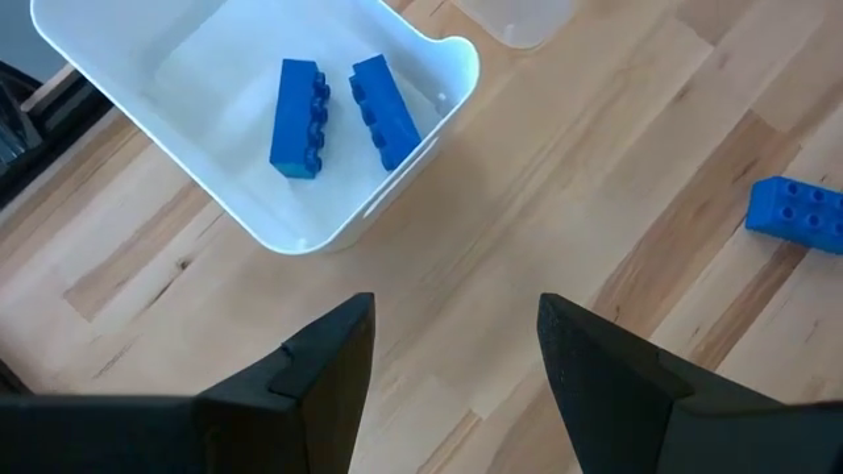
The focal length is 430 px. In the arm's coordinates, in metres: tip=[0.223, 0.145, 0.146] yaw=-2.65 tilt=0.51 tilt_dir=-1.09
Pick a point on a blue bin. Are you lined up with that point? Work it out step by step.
Blue bin: pixel (435, 66)
Spot straight below the gripper: (440, 314)
Offset right in the image: about -0.003 m
Offset up in the image: about 0.141 m
Image right, in the arm's axes = (cos(yaw), sin(yaw)) = (cos(-2.65), sin(-2.65)) = (-0.882, -0.472)
Image up, in the arm's axes = (-sin(yaw), cos(yaw)) = (0.472, -0.882)
Move = offset right * image right + offset up * image up = -0.003 * (-0.882, -0.472) + 0.141 * (0.472, -0.882) = (0.069, -0.123) m
Target = tip + move = (0.223, 0.145) + (0.069, -0.123) = (0.292, 0.022) m
Distance to move = sqrt(0.069^2 + (-0.123)^2) = 0.141 m
Lined up (within 0.02 m)? 0.141 >= 0.02, so no
